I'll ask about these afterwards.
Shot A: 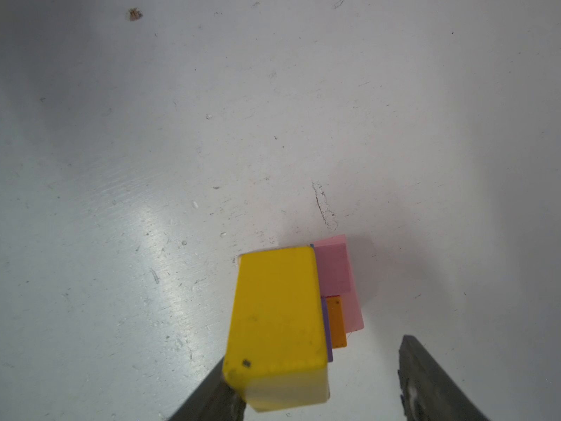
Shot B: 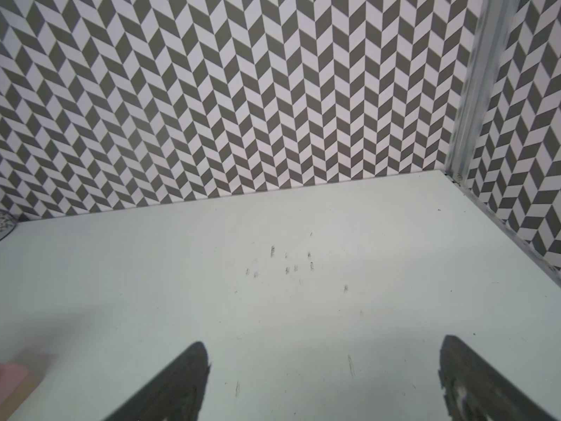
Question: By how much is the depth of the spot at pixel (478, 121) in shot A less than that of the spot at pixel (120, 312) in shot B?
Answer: 11 centimeters

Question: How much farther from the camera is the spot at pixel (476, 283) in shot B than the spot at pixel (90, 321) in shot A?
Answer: 4 centimeters

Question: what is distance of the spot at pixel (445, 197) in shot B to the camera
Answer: 35 centimeters

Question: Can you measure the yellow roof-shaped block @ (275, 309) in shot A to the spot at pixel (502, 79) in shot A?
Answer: 25 centimeters

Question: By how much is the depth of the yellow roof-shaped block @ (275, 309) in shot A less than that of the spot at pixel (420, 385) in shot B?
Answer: 9 centimeters

